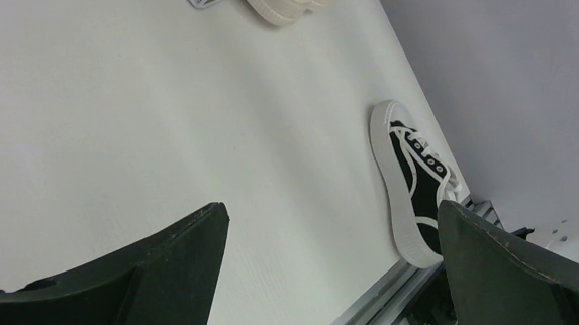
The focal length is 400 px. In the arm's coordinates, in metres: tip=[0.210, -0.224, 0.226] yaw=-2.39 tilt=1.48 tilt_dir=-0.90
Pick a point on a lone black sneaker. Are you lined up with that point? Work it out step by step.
Lone black sneaker: pixel (409, 181)
Spot straight below the gripper: (127, 303)
Gap right in the picture ≈ 0.294 m
Gap up in the picture ≈ 0.199 m
Picture right, in the arm's axes = (cos(yaw), sin(yaw)) = (cos(-2.39), sin(-2.39)) = (-0.731, -0.683)
Picture up, in the arm's axes = (-sin(yaw), cos(yaw)) = (0.683, -0.731)
Move = gap right × picture right + gap up × picture up = 0.294 × (-0.731, -0.683) + 0.199 × (0.683, -0.731) = (-0.079, -0.346) m
New position = tip + move = (0.210, -0.224) + (-0.079, -0.346) = (0.131, -0.570) m
Distance to move = √((-0.079)² + (-0.346)²) = 0.355 m
Lined up (within 0.02 m)? 0.355 ≥ 0.02, so no
